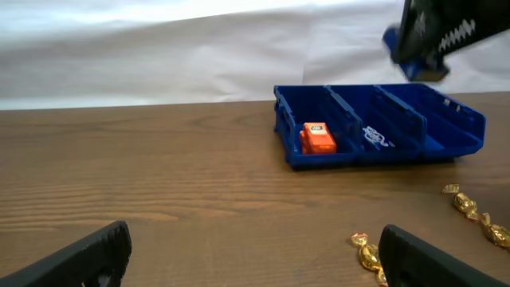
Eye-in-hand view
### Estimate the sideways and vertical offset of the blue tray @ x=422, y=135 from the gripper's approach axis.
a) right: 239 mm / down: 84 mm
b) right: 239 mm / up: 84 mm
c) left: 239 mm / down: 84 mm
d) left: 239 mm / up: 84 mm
a

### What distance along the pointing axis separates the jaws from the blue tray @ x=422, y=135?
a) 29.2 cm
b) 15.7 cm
a

